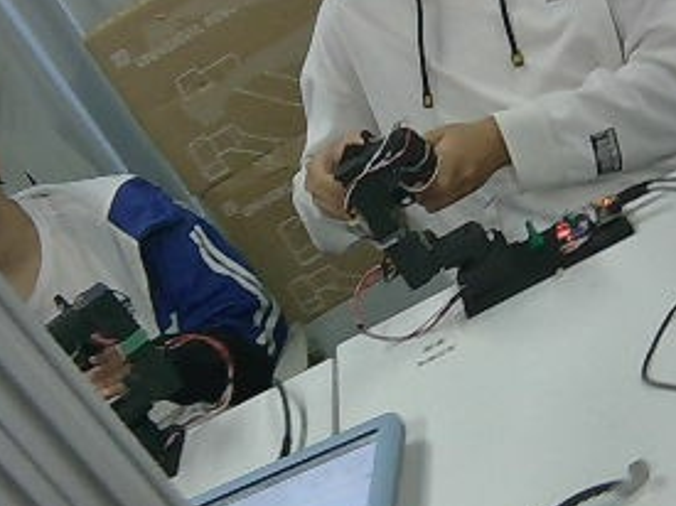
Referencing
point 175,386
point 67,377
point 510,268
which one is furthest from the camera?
point 175,386

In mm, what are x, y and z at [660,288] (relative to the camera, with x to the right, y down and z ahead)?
(298, 33, 1041)

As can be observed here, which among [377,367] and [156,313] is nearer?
[377,367]

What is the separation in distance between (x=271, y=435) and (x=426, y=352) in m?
0.18

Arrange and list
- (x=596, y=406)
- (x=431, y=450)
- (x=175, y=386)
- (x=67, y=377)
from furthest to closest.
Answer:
(x=175, y=386) > (x=431, y=450) > (x=596, y=406) > (x=67, y=377)

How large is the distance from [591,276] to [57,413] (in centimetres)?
73.4

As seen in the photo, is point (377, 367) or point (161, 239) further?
point (161, 239)

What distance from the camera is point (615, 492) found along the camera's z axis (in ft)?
2.77

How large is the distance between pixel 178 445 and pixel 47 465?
0.79 metres

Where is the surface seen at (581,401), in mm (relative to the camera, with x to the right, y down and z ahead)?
(208, 127, 962)

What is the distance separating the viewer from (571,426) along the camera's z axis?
0.94m

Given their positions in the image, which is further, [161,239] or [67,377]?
[161,239]

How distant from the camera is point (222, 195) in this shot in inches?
118.61

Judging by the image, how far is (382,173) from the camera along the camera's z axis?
1.19 metres

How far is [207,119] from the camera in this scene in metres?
2.94

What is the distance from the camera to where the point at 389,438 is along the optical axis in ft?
3.32

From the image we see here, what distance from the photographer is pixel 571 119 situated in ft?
4.36

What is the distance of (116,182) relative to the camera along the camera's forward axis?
1.61 meters

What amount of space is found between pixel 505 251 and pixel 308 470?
31.5 cm

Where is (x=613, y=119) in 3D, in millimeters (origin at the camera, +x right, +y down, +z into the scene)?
(325, -159, 1334)

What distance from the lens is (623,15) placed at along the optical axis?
4.719ft

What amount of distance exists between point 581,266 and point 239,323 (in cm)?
53.5

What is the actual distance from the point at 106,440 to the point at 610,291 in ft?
2.24
